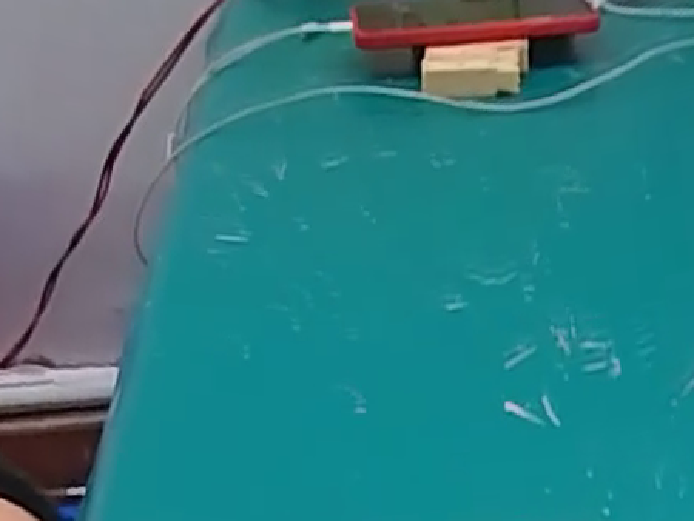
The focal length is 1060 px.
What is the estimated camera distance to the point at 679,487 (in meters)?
0.347

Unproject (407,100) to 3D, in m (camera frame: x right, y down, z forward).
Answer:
(0.038, -0.098, 0.653)

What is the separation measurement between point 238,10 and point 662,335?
2.122 feet

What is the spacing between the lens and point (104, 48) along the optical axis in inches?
50.33

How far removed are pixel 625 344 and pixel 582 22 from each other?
0.352 metres

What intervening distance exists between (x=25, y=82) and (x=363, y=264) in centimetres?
102.4

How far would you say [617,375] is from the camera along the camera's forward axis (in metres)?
0.401

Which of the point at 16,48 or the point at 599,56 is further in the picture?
the point at 16,48

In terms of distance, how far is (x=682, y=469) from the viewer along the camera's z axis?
1.159ft

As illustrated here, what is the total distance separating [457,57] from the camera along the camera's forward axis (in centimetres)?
69.6

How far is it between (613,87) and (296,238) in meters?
0.261

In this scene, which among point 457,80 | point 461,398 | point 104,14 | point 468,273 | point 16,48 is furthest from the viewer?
point 16,48

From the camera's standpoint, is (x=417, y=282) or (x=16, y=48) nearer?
(x=417, y=282)

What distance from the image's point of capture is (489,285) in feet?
1.503

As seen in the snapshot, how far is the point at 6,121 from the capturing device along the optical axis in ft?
4.794

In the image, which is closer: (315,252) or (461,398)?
(461,398)

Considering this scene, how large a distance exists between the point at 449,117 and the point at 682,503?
35.2cm

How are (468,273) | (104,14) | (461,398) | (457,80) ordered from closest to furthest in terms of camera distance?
(461,398) < (468,273) < (457,80) < (104,14)

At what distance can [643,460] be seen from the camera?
1.174ft

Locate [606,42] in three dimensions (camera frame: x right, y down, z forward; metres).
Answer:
(0.175, -0.146, 0.712)

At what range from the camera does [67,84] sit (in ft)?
4.429

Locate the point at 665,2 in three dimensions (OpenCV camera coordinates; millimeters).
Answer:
(247, -200, 821)

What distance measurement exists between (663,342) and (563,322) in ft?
0.133
